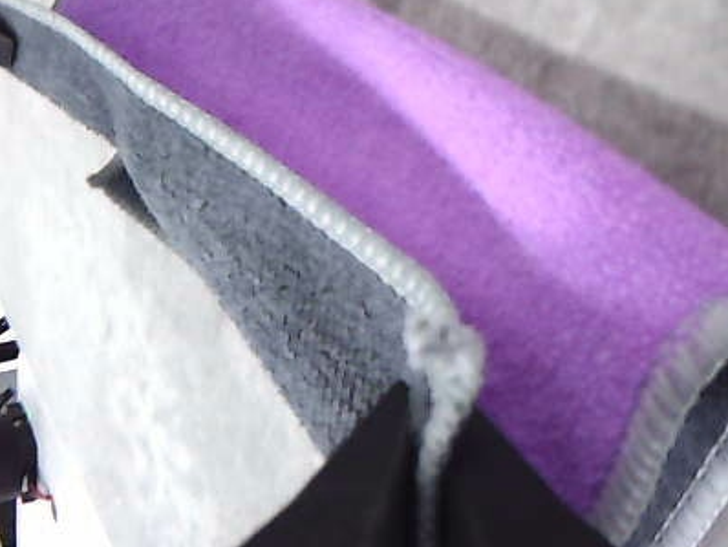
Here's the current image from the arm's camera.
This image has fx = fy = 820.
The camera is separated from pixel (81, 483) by 0.521 m.
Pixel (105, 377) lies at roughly 0.445 m from the camera.
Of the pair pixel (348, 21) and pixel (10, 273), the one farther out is pixel (10, 273).
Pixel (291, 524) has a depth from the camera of 0.086 m.
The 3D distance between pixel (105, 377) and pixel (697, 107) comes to 0.375 m.
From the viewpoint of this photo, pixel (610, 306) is 0.122 m away.
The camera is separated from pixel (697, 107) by 0.129 m.
